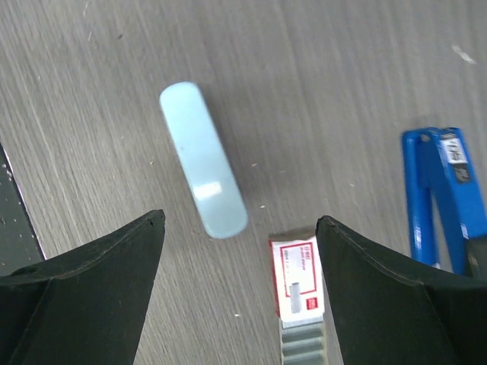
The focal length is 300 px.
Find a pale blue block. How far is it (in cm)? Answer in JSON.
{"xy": [207, 169], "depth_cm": 18.0}
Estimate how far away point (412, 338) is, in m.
0.067
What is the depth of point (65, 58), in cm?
21.1
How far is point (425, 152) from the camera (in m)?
0.233
